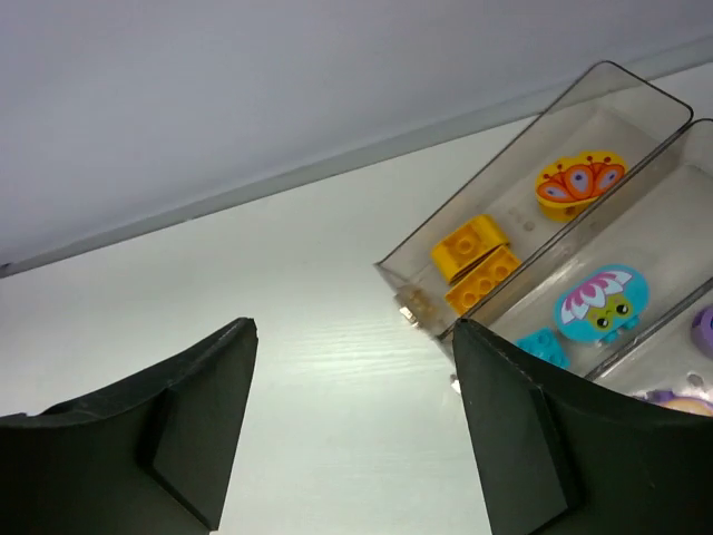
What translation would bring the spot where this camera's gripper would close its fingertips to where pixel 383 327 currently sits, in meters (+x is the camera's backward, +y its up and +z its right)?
(-0.256, -0.036, 0.029)

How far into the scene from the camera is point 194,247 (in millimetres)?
551

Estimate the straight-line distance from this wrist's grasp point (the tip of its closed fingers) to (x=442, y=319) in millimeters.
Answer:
238

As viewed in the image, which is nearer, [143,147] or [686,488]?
[686,488]

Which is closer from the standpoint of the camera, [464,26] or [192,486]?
[192,486]

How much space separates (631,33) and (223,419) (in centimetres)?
41.6

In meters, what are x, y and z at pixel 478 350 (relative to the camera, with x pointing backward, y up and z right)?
(-0.118, -0.023, 0.034)

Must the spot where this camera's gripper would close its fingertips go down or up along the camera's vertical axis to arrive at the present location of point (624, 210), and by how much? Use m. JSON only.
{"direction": "up", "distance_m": 0.063}

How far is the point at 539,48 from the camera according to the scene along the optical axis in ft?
1.192

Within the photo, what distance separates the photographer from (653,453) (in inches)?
1.90

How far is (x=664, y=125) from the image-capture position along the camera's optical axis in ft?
1.045

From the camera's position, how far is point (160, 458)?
0.080 metres

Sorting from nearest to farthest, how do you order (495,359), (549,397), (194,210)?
1. (549,397)
2. (495,359)
3. (194,210)

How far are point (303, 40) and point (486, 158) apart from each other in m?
0.189

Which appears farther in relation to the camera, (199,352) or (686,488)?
(199,352)

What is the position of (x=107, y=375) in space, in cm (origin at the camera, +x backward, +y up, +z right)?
(-56.8, -14.3, -32.0)

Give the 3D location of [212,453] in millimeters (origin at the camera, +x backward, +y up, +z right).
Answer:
(-107, -46, -34)

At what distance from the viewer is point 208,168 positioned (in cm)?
52.4

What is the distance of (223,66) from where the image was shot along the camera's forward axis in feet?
1.216

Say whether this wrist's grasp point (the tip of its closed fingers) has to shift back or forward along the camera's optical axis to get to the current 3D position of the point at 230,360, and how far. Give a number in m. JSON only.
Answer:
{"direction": "back", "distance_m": 0.028}

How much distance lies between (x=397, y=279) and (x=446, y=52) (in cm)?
19.4

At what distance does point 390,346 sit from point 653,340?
201 mm

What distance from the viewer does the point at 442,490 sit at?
345 mm

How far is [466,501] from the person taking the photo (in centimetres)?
33.5

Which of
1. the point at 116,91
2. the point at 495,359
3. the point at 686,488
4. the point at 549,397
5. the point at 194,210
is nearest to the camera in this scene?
the point at 686,488

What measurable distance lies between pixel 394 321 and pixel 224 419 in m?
0.294

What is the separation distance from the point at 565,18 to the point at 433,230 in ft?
0.627
